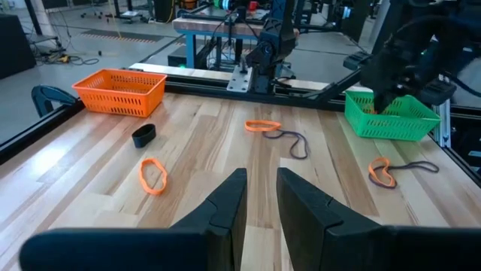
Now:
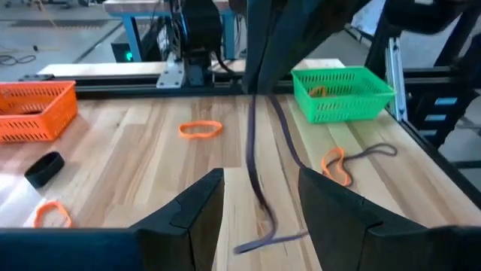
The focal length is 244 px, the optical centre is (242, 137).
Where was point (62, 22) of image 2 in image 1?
[125, 34]
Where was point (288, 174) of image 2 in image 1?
[339, 170]
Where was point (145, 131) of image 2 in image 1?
[217, 122]
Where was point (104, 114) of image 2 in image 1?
[182, 104]
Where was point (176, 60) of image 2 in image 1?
[241, 71]
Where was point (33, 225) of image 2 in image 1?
[139, 172]
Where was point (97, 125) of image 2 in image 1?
[178, 112]
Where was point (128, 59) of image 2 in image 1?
hidden
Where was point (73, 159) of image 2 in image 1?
[162, 133]
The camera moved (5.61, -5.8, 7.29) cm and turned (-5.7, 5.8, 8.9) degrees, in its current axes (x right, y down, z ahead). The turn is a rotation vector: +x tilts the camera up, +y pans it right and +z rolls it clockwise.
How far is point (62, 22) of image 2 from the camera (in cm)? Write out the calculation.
In image 1: (125, 34)
Lens distortion: small
Without the rotation = (125, 34) rotated by (5.7, -5.8, -8.9) degrees = (68, 21)
Parallax in x = 68 - 62 = 6 px, too small to triangulate
Depth ≈ 404.9 cm
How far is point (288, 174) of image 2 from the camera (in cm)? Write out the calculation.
In image 1: (339, 170)
Lens distortion: small
Without the rotation = (339, 170) rotated by (5.7, -5.8, -8.9) degrees = (313, 132)
Parallax in y = 132 - 174 = -42 px
Pixels from centre = 132 - 137 = -5 px
Depth = (focal length · move down - pixels from centre · move ahead) / parallax = (244 · (-5.8) - (-5) · 7.29) / (-42) = (-1415.2 - (-36.45)) / (-42) = -1378.75 / (-42) = 32.8 cm
